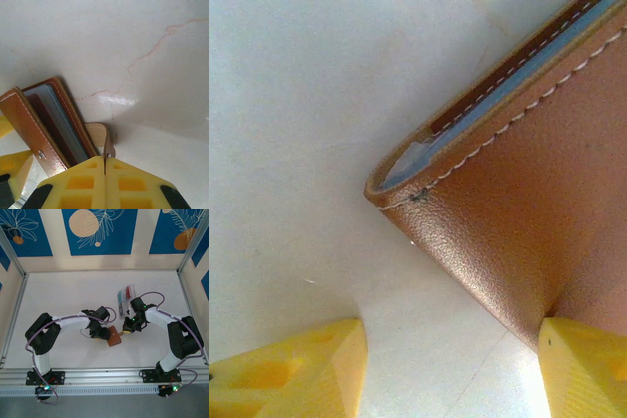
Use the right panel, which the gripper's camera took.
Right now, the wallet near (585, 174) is 5.5 cm from the gripper tips.
